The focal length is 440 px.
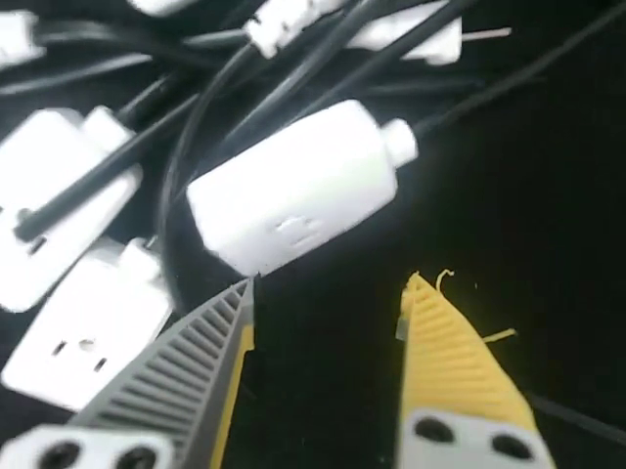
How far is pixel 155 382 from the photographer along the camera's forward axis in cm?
8.7

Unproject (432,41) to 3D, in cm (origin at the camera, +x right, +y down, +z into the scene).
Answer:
(3.0, -4.2, 10.1)

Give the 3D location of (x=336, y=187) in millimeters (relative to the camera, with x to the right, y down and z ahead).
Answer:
(8, -9, 98)

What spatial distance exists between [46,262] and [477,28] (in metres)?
0.121

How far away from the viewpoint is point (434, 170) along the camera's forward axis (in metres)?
0.126

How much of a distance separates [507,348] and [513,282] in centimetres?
2.6

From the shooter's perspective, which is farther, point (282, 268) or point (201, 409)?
point (282, 268)

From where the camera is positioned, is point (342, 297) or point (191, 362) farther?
point (342, 297)

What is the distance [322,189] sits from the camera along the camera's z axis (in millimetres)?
98

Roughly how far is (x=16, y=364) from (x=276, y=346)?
2.90 inches

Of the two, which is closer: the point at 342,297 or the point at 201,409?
the point at 201,409

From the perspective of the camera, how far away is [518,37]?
4.41 inches

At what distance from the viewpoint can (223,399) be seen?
0.093m

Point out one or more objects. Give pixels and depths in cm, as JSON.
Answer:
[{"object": "outlet socket", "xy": [83, 333], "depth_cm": 11.7}]

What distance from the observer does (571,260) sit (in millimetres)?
140

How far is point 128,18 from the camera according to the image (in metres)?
0.102

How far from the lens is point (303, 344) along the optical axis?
146mm

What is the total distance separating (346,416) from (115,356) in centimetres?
8.4
